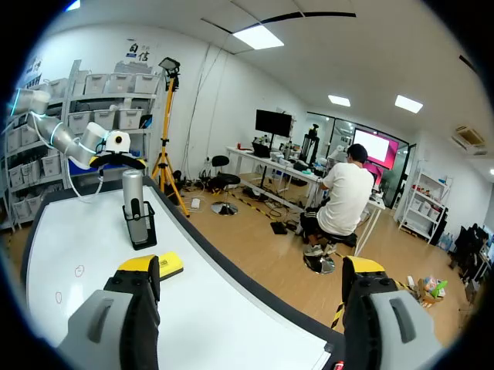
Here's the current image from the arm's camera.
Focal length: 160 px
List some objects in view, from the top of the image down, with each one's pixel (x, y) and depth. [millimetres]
1. black monitor: [278, 123], 2352 mm
2. pink display screen: [381, 150], 1431 mm
3. yellow tripod: [163, 166], 1695 mm
4. pink display screen: [377, 171], 1558 mm
5. silver metal cylinder: [132, 179], 286 mm
6. black stool: [221, 180], 2025 mm
7. white desk: [377, 206], 1227 mm
8. black wire holder: [149, 213], 340 mm
9. yellow sponge block: [170, 264], 292 mm

